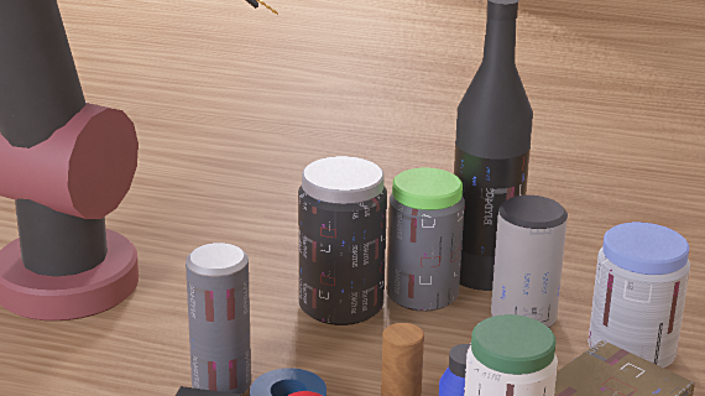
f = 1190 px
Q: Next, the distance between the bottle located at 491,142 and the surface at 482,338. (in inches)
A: About 12.6 inches
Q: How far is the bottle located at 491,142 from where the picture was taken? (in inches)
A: About 45.7 inches
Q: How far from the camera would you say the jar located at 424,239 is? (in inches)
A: About 45.4 inches
